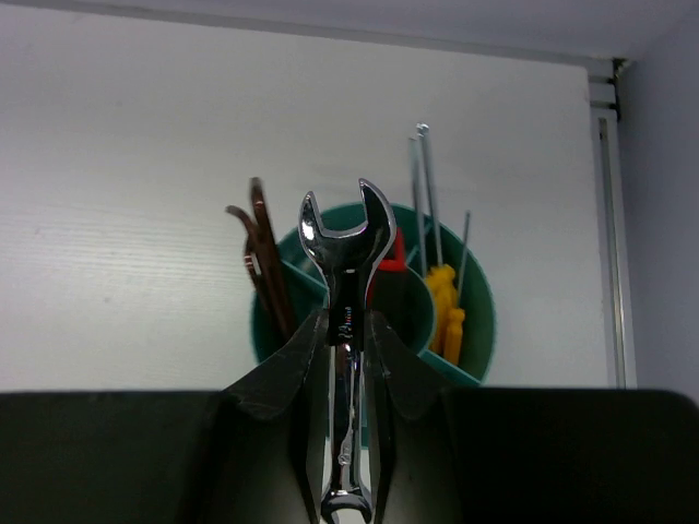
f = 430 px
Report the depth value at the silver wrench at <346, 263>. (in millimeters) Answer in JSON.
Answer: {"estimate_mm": 137}
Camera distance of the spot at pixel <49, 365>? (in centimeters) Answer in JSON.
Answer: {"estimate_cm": 32.5}
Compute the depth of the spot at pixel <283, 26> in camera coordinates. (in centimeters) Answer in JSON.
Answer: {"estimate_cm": 41.4}
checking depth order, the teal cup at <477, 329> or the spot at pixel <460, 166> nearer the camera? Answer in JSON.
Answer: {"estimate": "teal cup at <477, 329>"}
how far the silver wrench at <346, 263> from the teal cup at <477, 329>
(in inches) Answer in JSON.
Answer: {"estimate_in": 6.5}
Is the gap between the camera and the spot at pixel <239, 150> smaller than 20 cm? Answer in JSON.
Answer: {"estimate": false}
